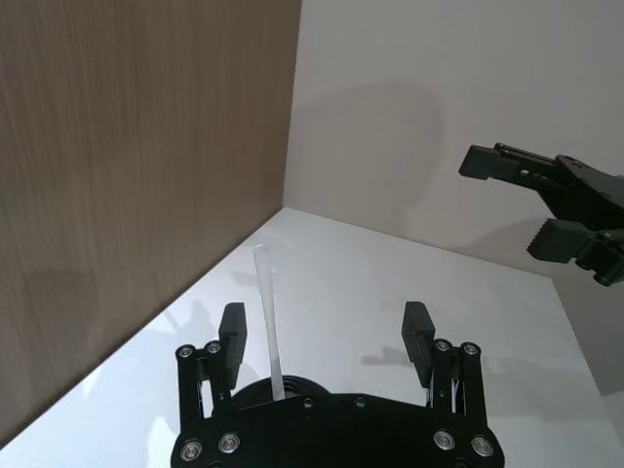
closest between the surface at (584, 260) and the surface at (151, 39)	surface at (584, 260)
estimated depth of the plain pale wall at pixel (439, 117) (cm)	61.3
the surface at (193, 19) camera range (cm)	38.6
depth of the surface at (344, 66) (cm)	62.2
